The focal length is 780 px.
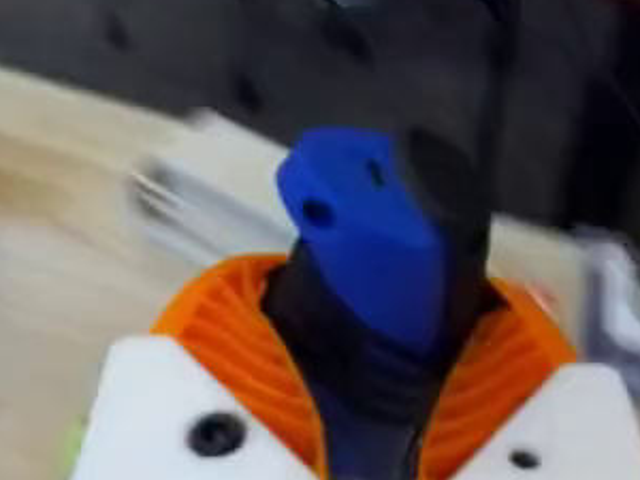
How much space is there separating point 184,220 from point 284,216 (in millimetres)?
101

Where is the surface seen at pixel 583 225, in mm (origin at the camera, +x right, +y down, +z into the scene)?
(584, -33, 1698)

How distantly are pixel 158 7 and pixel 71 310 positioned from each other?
2389 mm

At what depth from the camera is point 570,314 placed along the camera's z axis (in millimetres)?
615

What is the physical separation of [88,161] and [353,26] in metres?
2.114

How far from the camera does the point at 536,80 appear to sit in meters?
2.518

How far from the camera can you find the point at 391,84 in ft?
8.159

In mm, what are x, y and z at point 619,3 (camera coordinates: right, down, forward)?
(525, -415, 1331)

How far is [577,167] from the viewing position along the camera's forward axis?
162.8 centimetres

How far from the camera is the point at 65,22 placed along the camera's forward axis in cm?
270.7

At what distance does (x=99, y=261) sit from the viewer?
0.644 meters

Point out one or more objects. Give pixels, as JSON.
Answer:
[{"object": "screwdriver", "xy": [359, 267]}]

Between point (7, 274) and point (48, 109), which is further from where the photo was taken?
point (48, 109)

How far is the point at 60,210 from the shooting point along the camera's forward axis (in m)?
0.687

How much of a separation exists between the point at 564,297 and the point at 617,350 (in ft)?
0.283

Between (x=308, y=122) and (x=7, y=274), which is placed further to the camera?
(x=308, y=122)

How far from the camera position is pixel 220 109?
2356 mm

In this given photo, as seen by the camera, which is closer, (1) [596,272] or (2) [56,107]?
(1) [596,272]
